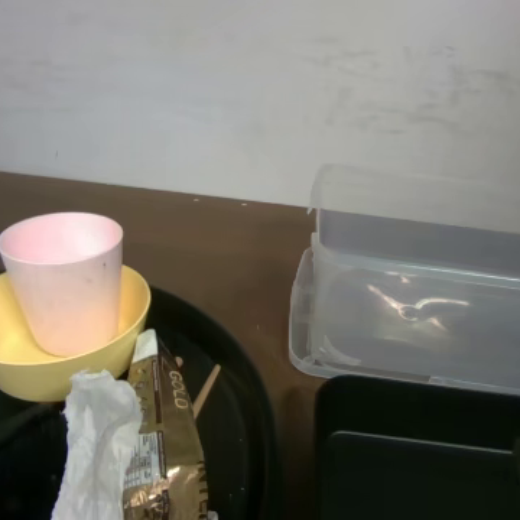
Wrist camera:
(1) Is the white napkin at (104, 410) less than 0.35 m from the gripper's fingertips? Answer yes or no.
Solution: yes
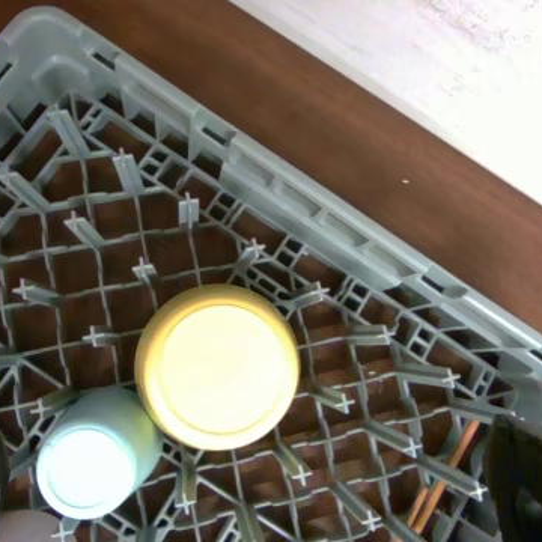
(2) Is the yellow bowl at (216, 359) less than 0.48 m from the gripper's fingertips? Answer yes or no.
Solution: yes
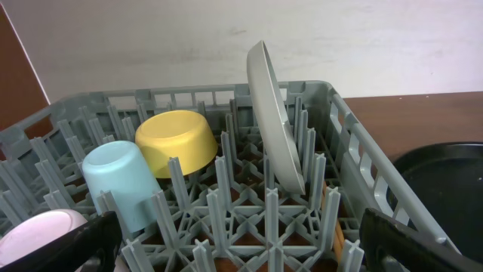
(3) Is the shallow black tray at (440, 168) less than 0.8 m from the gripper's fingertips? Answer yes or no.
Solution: yes
